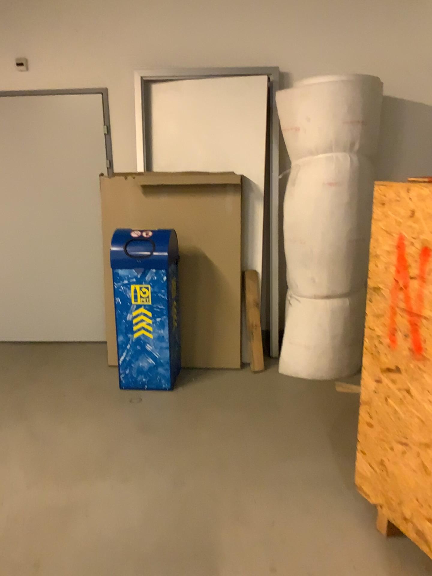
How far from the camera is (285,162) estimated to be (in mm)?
3326

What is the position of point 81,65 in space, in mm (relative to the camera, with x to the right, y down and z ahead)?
(-1006, -1624, 3602)

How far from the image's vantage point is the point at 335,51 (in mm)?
3484

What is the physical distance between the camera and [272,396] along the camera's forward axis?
3.15 m

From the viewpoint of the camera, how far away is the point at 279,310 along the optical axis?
3502mm

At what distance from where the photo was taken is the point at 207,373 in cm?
350

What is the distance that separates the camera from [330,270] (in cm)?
319

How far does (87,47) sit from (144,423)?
2736 mm

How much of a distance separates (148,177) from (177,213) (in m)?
0.32

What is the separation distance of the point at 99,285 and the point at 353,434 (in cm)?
233

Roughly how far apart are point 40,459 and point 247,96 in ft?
8.78

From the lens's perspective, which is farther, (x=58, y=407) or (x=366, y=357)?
(x=58, y=407)

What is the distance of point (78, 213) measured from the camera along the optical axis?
3.87 m

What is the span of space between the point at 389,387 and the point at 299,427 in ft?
3.48

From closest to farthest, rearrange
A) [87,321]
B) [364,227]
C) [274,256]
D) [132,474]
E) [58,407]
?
1. [132,474]
2. [58,407]
3. [364,227]
4. [274,256]
5. [87,321]

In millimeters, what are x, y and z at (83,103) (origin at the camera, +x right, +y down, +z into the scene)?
(-1004, -1357, 3656)

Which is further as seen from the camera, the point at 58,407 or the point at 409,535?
the point at 58,407

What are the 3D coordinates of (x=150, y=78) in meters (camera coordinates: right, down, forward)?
(-0.48, -1.51, 3.57)

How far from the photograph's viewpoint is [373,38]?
3457mm

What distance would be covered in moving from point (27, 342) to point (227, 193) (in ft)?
7.24

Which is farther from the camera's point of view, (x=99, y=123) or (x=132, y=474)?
(x=99, y=123)

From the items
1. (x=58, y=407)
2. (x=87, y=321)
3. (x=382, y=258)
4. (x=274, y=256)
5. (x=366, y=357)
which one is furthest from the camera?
(x=87, y=321)

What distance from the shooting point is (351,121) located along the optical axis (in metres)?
2.97
